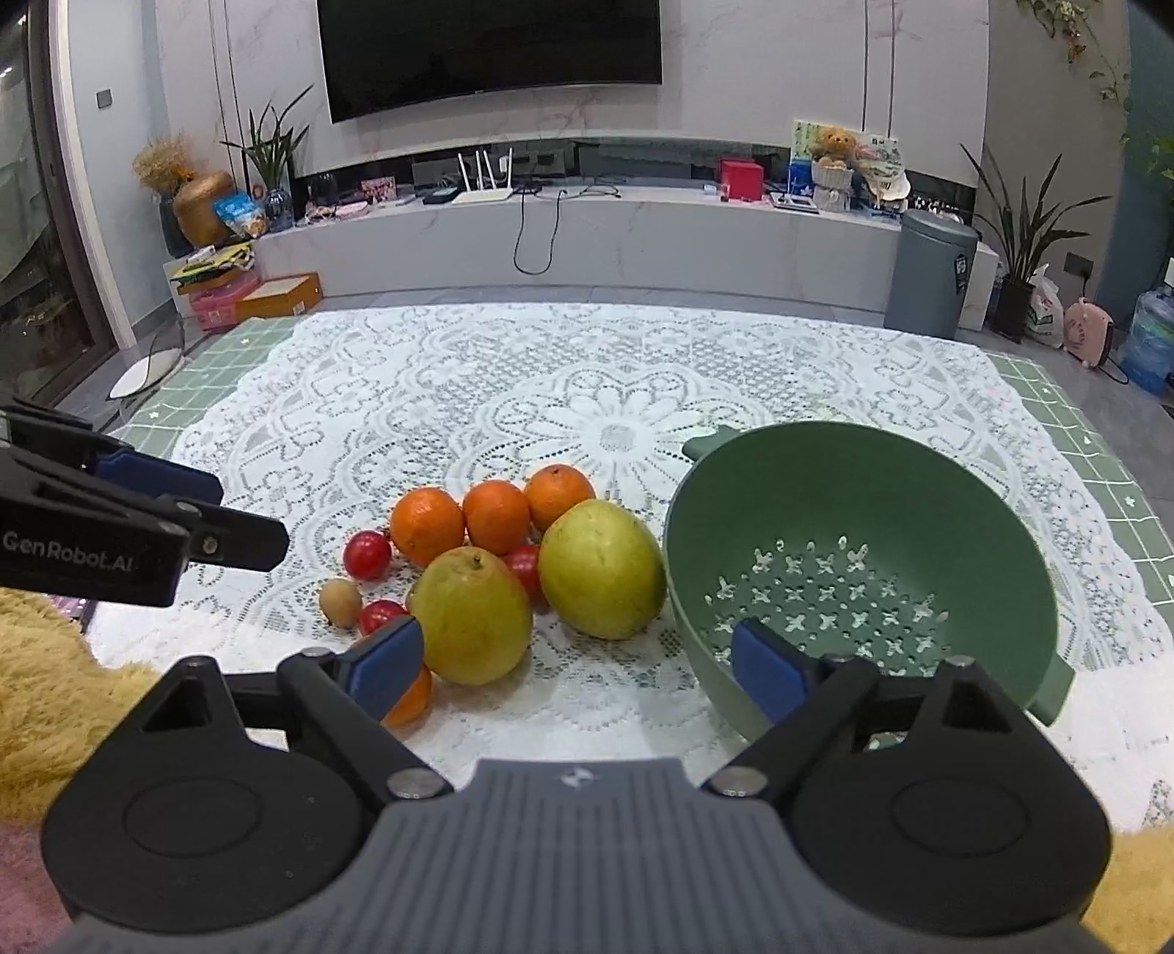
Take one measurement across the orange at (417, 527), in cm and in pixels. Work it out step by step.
True size ≈ 4.5 cm
Endpoints: (393, 542), (458, 505)
Size in pixels = sqrt((458 - 393)^2 + (542 - 505)^2) = 75 px
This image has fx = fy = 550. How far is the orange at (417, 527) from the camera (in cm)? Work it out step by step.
Depth = focal length * true size / size in pixels = 550 * 4.5 / 75 = 33.0 cm
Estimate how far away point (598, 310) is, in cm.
62.0
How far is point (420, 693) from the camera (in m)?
0.245
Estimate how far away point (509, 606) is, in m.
0.247
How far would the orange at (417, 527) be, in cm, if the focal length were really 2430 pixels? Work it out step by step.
Depth = focal length * true size / size in pixels = 2430 * 4.5 / 75 = 145.8 cm
